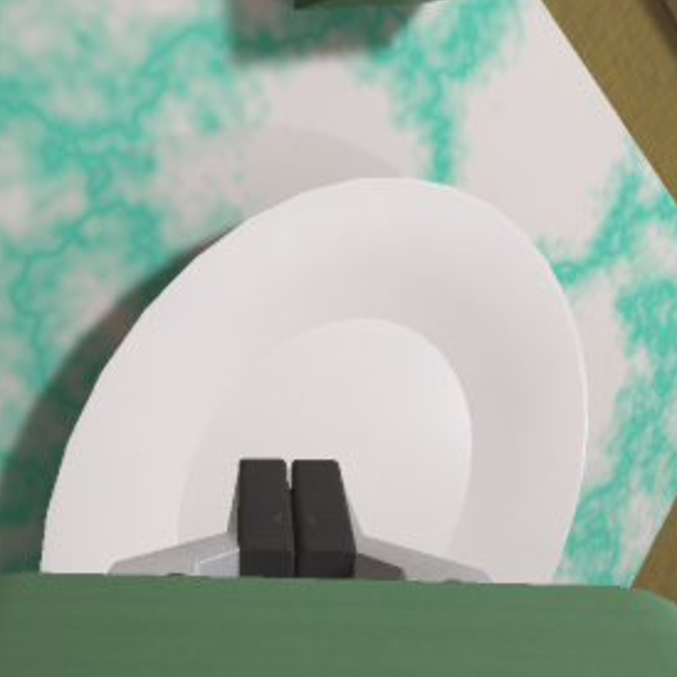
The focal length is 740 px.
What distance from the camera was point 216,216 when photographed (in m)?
0.23

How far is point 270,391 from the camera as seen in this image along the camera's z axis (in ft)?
0.83

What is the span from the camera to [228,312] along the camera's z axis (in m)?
0.23

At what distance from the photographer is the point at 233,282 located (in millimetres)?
221

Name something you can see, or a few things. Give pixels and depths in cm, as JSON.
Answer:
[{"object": "plate", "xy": [352, 371], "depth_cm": 27.4}]
